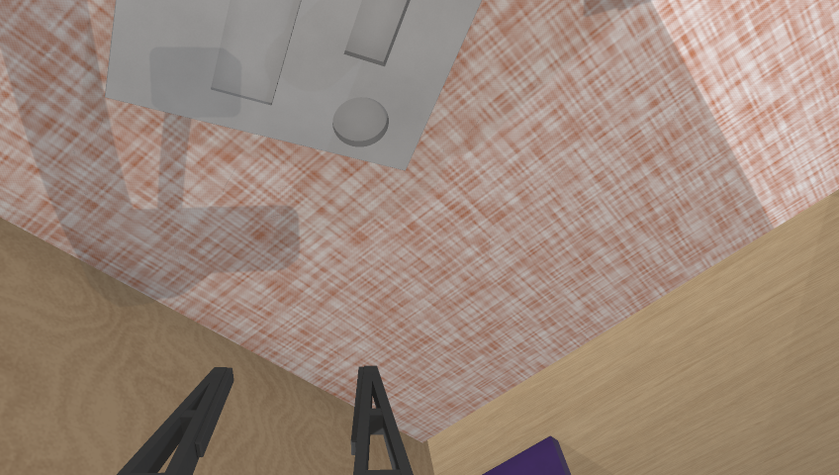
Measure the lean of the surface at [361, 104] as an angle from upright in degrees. 90
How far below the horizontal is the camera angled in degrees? 49
